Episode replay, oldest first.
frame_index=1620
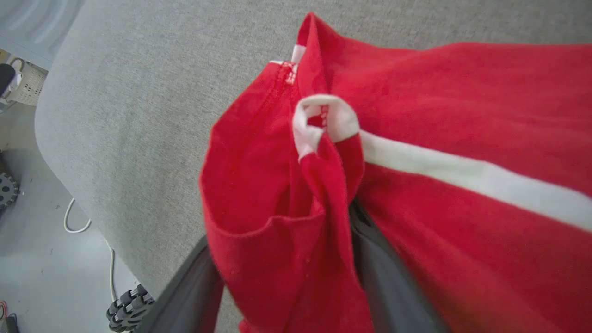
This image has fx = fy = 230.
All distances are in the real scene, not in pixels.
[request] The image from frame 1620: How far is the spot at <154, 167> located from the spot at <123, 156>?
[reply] 4.4 centimetres
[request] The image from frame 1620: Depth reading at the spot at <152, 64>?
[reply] 19.6 centimetres
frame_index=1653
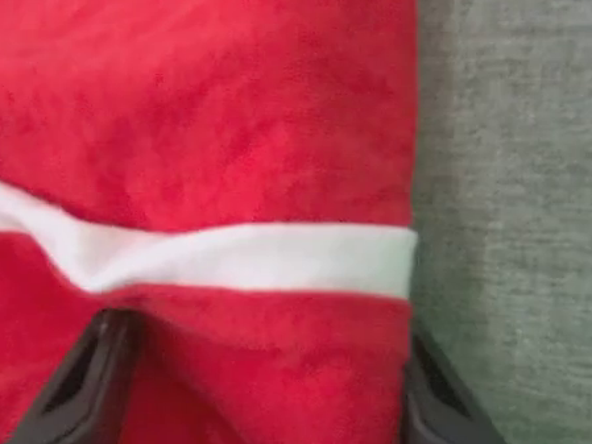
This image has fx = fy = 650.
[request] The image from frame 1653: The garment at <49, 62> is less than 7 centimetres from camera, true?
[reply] no
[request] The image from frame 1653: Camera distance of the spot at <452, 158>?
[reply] 9.9 centimetres
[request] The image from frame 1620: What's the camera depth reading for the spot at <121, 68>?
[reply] 21.2 centimetres
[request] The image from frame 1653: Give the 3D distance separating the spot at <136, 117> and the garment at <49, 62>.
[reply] 1.9 centimetres
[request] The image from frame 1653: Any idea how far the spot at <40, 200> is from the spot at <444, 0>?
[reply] 7.2 centimetres
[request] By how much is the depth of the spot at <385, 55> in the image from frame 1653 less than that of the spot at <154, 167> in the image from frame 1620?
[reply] 8.3 centimetres
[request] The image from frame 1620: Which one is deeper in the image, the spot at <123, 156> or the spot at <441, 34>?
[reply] the spot at <123, 156>
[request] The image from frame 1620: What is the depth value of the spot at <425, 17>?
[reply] 11.8 centimetres
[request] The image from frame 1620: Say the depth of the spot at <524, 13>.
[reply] 10.1 centimetres
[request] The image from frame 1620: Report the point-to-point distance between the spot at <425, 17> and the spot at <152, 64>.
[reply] 20.9 centimetres
